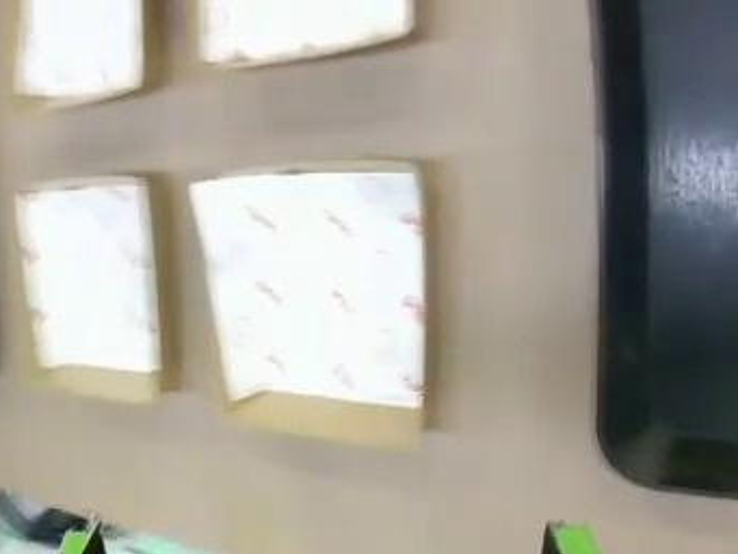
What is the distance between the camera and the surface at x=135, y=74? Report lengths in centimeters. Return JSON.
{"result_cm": 47.1}

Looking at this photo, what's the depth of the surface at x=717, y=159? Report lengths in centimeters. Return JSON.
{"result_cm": 32.6}

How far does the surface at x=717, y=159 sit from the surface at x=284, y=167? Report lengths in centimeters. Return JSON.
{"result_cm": 23.4}

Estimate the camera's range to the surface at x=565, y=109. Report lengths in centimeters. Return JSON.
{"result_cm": 36.2}

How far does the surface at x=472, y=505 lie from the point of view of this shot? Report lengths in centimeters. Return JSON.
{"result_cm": 41.3}

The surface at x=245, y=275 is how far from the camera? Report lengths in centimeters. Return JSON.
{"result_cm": 44.7}

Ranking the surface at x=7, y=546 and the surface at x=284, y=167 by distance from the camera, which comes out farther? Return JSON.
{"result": "surface at x=7, y=546"}

